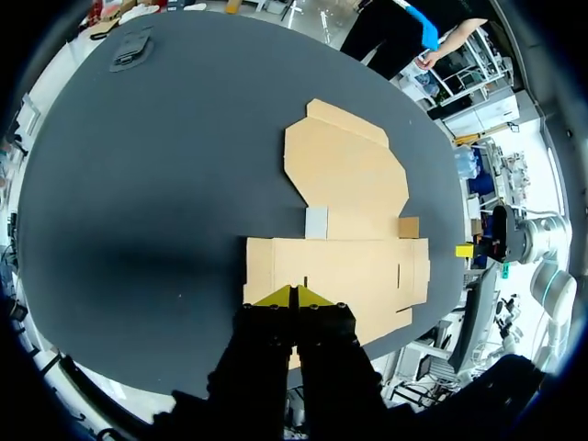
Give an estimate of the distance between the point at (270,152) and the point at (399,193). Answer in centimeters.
about 24.9 cm
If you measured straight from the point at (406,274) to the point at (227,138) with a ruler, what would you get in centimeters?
about 37.2 cm
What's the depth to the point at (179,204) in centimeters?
about 17.8 cm
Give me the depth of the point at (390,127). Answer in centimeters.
about 35.9 cm
